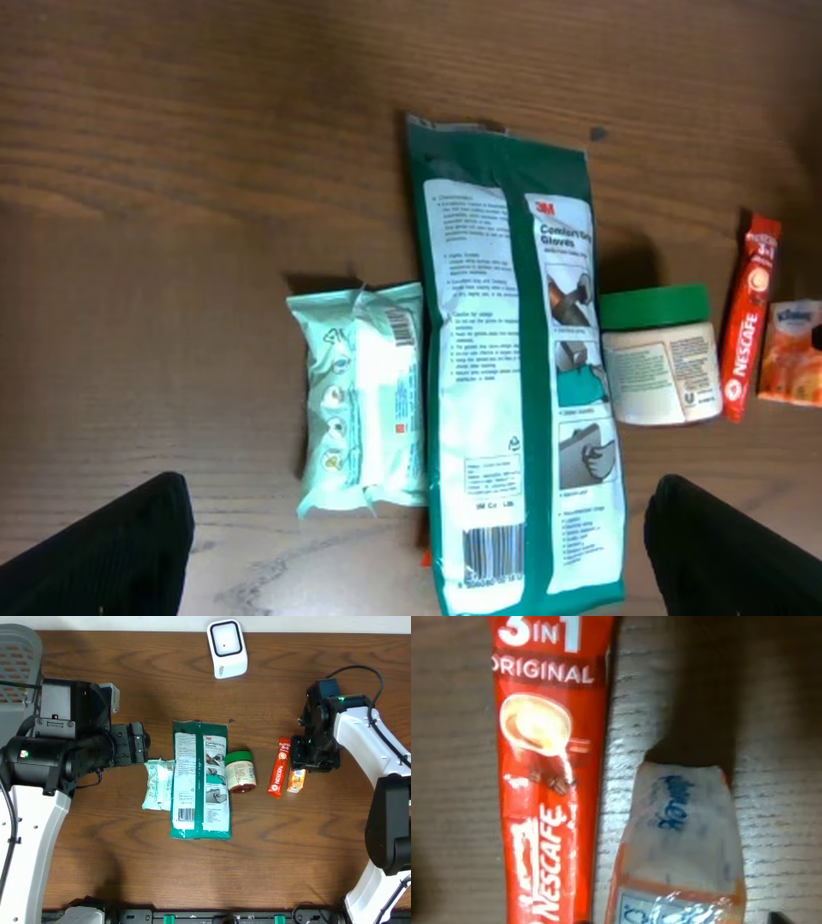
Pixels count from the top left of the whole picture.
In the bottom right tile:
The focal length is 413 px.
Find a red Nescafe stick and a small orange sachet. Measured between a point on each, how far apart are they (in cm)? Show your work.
Red Nescafe stick: at (551, 766), depth: about 10.7 cm
Small orange sachet: at (673, 907), depth: about 7.9 cm
Difference across the image: about 4.3 cm
Depth difference = 10.7 - 7.9 = 2.8 cm
Distance = sqrt(difference across the image^2 + depth difference^2) = sqrt(4.3^2 + 2.8^2) = 5.1 cm
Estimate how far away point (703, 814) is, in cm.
9.7
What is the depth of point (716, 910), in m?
0.079
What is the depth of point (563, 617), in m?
0.089
